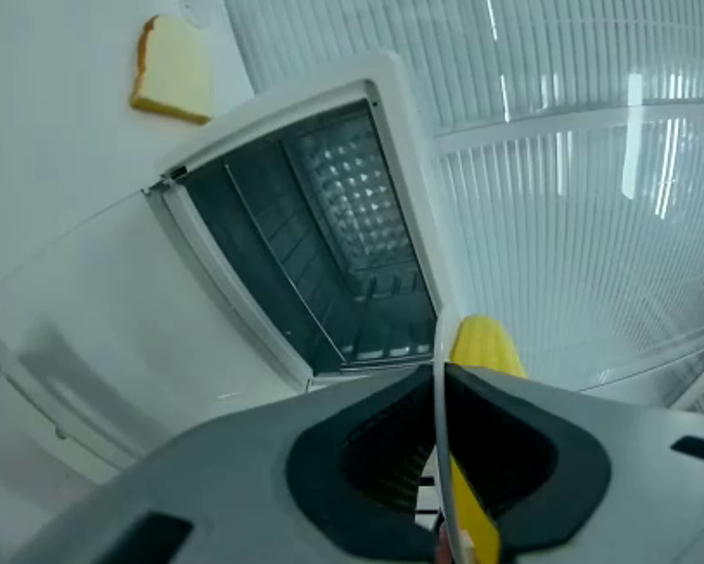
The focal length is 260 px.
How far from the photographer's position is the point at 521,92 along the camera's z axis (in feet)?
0.902

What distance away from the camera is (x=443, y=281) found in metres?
0.202

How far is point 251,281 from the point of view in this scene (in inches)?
13.14

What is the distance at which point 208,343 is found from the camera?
314 millimetres

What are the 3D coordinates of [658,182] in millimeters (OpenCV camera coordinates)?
(602, -180, 265)

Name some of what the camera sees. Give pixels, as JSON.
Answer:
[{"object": "banana", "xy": [486, 353]}, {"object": "door", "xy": [76, 331]}]

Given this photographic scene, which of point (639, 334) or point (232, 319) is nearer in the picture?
point (232, 319)

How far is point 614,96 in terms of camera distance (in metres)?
0.211

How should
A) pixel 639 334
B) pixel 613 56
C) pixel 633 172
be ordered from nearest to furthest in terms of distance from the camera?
pixel 613 56 < pixel 633 172 < pixel 639 334

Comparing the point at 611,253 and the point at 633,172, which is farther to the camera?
the point at 611,253

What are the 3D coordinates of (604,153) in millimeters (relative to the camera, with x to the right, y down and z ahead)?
(437, -220, 282)

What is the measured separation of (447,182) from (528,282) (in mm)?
321

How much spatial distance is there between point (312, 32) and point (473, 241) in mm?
480

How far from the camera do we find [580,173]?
0.324 metres

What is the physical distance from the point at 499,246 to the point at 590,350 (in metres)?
0.592

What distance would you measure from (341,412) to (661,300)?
966 millimetres

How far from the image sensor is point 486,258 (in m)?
0.502

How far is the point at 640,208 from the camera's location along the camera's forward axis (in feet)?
1.031
